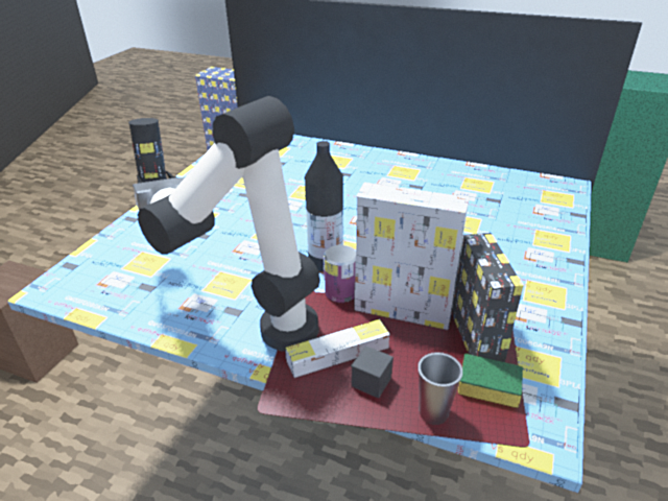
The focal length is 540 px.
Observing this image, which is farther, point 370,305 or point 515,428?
point 370,305

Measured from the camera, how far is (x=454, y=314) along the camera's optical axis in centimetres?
114.3

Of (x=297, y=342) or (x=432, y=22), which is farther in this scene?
(x=432, y=22)

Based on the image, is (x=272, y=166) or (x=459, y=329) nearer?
(x=272, y=166)

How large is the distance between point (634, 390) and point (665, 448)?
10.32 inches

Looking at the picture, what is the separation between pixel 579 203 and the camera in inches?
60.53

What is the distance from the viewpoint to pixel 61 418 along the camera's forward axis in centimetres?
209.0

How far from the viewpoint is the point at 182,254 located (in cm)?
135.6

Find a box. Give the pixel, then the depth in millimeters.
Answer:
(336, 348), 1030 millimeters

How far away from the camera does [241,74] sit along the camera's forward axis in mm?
1893

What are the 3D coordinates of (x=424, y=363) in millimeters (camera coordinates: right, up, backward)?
(153, -191, -912)

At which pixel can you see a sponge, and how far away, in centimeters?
[492,380], 96.3 centimeters

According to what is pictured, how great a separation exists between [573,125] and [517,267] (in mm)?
554

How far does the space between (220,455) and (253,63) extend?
4.568 ft

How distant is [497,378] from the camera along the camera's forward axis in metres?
0.967

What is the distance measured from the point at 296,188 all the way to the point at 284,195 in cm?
69.1

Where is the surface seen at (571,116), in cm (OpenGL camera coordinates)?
(68.6, 38.7, -155.9)

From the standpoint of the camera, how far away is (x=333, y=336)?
1056 millimetres

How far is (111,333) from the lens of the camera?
112.8 cm

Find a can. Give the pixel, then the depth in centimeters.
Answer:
[339, 272], 114.2 centimeters
